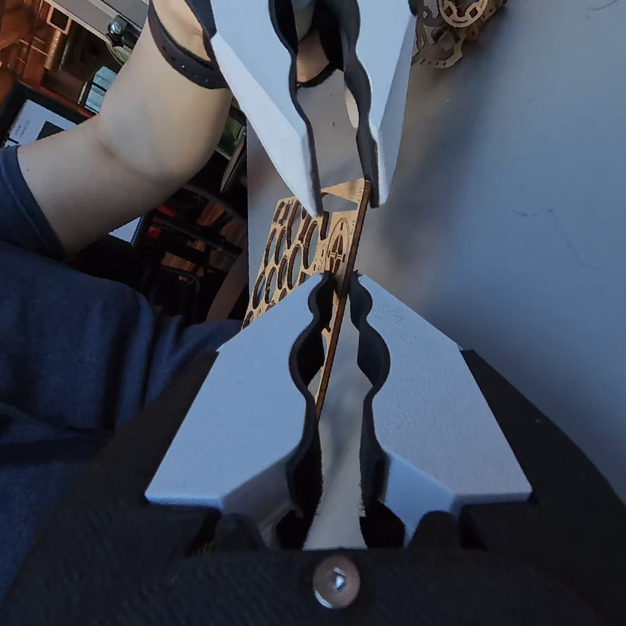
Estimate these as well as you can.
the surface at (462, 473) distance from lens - 6.6 cm
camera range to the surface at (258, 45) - 12.8 cm
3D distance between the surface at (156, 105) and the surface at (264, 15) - 24.8 cm
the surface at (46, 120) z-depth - 84.5 cm
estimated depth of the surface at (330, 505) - 16.6 cm
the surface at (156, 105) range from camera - 33.7 cm
